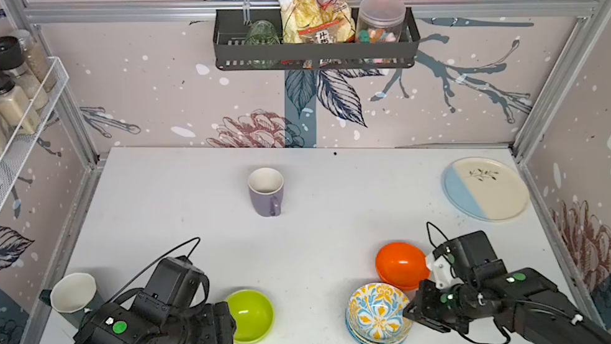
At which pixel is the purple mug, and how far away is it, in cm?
(266, 191), 102.3 cm
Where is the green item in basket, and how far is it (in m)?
(256, 36), 0.934 m
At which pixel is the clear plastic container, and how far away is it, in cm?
(381, 15), 83.0 cm
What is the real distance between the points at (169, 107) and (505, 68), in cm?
85.3
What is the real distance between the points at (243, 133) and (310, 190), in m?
0.25
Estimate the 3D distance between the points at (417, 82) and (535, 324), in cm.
74.4
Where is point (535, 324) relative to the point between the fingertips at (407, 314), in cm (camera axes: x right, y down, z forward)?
8.1, -6.6, -28.2
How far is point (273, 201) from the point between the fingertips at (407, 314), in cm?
37.4
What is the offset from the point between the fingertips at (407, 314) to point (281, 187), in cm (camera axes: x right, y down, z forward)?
-23.4, -23.8, 19.0
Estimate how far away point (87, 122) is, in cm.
119.6
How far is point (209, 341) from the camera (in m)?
0.67
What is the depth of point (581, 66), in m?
1.03
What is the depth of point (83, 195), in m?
1.20
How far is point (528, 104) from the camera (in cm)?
119.2
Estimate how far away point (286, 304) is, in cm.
94.8
